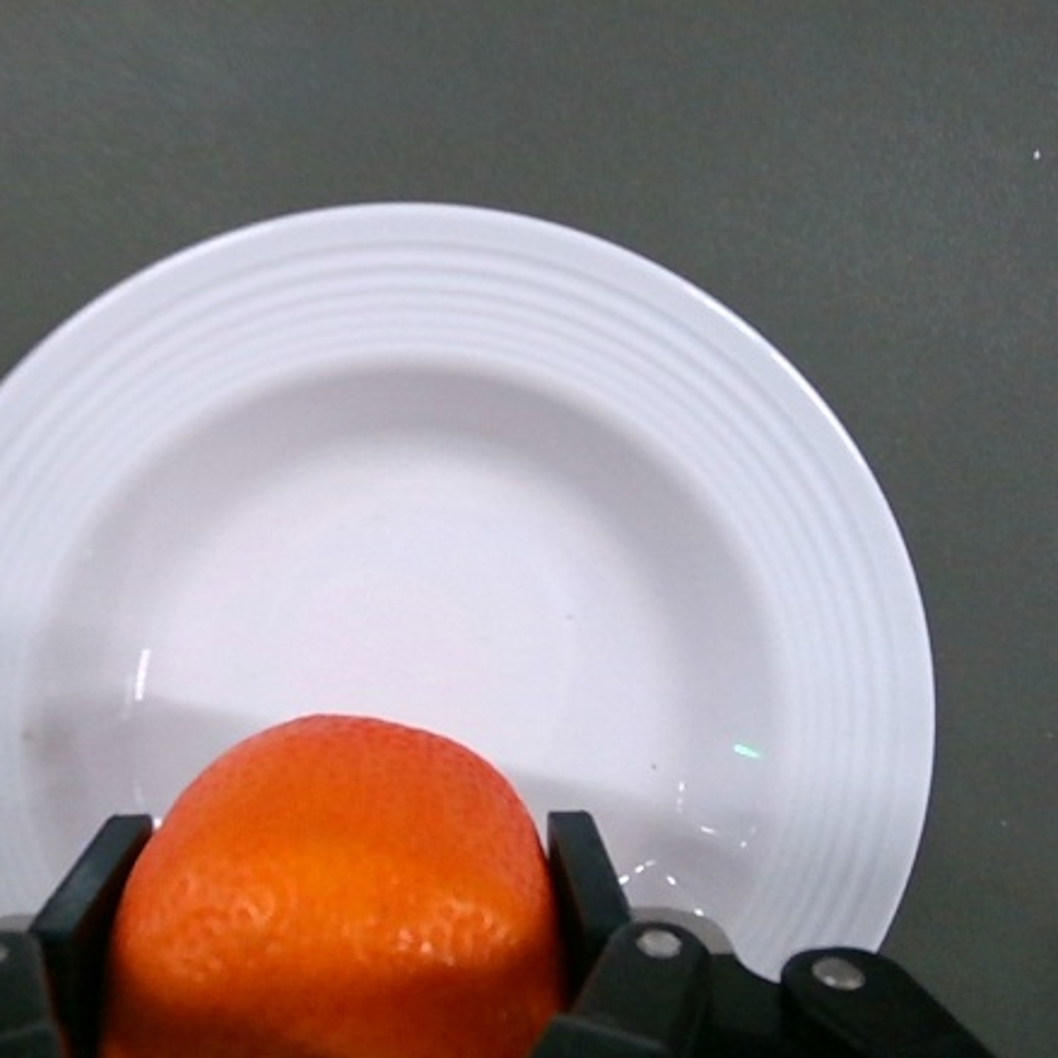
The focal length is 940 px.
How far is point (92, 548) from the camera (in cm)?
19.7
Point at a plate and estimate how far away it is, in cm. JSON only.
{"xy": [444, 468], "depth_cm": 20.9}
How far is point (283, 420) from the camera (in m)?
0.200
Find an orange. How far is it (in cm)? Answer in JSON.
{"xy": [338, 909], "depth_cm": 11.0}
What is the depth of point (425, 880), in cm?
11.4
